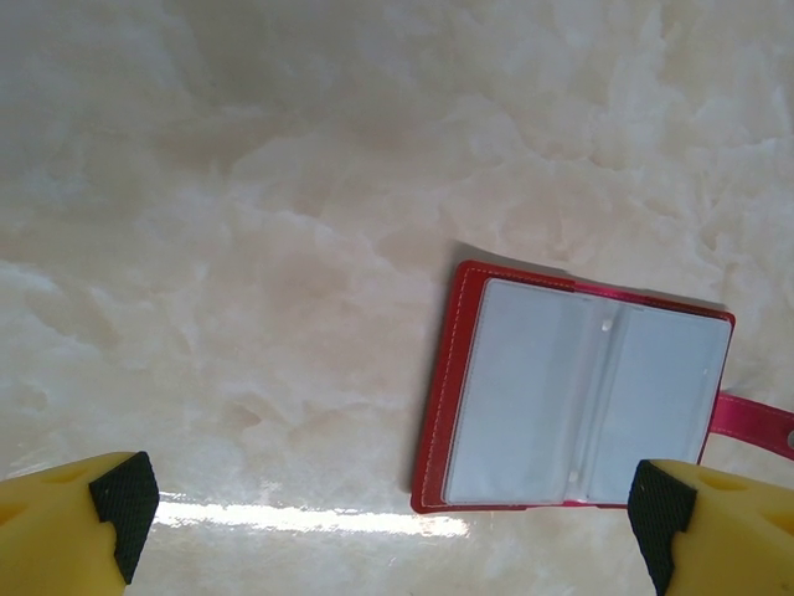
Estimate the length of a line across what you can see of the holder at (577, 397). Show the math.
True span ≈ 10.3 cm
Edge pixels: (594, 506), (637, 289)
Apparent span = sqrt((637 - 594)^2 + (506 - 289)^2) = 221 px
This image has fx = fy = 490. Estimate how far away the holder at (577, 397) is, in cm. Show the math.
Depth = focal length * true span / apparent span = 490 * 10.3 / 221 = 22.8 cm
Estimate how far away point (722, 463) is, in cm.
26.0
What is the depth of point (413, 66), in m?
0.180
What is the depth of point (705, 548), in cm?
7.3
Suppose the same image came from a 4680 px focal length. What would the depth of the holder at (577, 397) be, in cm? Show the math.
Depth = focal length * true span / apparent span = 4680 * 10.3 / 221 = 218.1 cm
